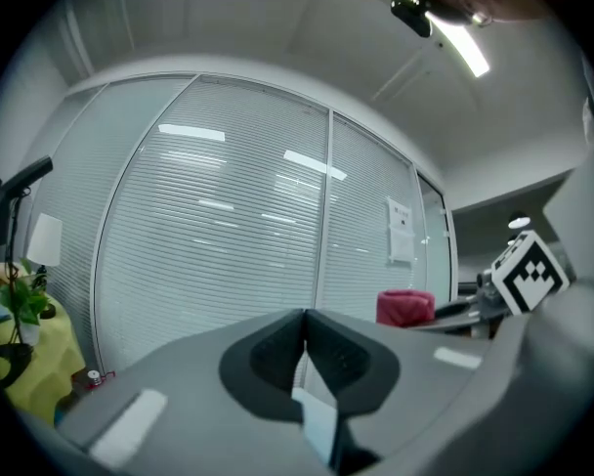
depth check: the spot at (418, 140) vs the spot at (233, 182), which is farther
the spot at (418, 140)
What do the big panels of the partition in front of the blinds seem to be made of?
Clear glass
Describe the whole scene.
A wide fisheye view looks past a dark gripper over a grey surface toward a tall partition with closed blinds. A plant and a white lampshade stand by a yellow-green cover on the left, while a dark pink item and a block with a black-and-white marker are on the right. Bright strip lights shine from the ceiling and reflect in the partition.
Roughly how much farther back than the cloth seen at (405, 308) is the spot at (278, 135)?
69 centimetres
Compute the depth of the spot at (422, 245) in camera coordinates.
123 centimetres
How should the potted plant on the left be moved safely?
Hold it by its pot or base and keep it upright, so the leaves aren't crushed.
